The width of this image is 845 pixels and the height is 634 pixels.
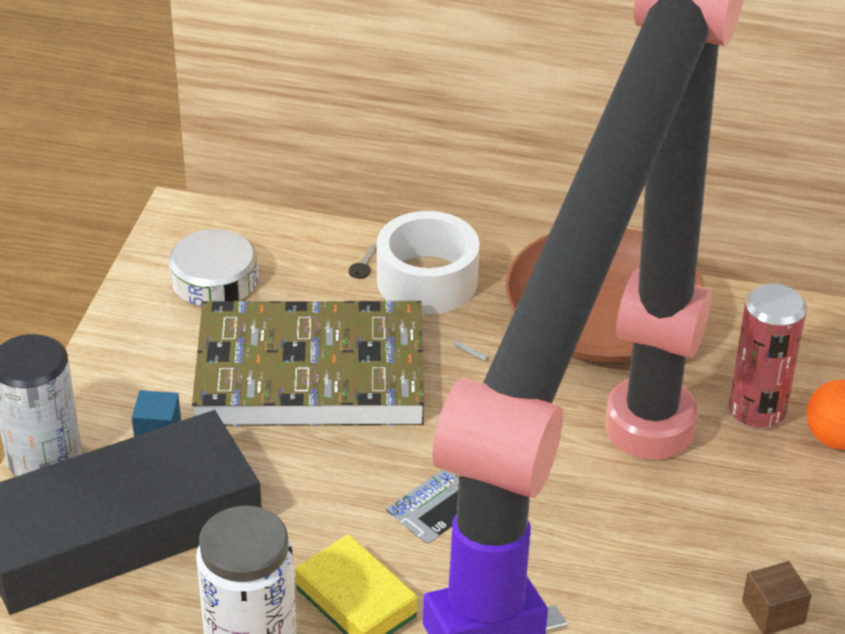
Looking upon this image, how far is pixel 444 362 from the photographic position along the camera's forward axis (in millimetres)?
1803

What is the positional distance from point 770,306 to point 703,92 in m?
0.30

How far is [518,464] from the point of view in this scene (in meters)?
1.20

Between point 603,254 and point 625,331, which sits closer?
point 603,254

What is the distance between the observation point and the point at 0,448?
289.9 cm

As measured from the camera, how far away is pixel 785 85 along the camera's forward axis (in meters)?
1.87

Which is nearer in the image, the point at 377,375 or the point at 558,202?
the point at 377,375

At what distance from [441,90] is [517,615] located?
80.4 cm

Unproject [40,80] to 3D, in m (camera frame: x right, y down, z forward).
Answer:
(-0.717, -0.444, 3.621)

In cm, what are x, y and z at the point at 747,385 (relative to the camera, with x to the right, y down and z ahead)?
(28.9, 6.1, 171.0)

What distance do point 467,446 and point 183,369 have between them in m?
0.64

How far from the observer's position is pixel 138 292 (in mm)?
1871

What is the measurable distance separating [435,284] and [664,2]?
0.53 m

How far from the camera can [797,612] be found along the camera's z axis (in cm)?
155.8

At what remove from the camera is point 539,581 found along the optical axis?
160.4 cm

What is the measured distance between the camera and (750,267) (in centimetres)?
202.4

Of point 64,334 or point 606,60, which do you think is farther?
point 64,334
